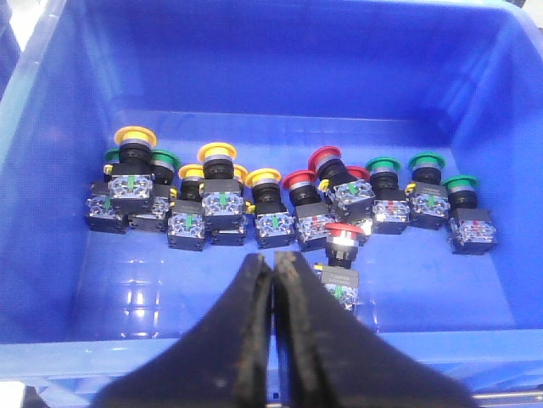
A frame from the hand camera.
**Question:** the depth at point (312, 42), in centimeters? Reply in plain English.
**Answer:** Looks like 41.9 cm.

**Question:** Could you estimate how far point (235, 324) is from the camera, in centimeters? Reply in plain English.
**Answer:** It's 7.3 cm away.

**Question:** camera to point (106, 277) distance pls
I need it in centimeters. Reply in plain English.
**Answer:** I'd say 37.6 cm.

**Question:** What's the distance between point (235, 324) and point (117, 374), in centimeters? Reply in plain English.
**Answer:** Around 15.1 cm.

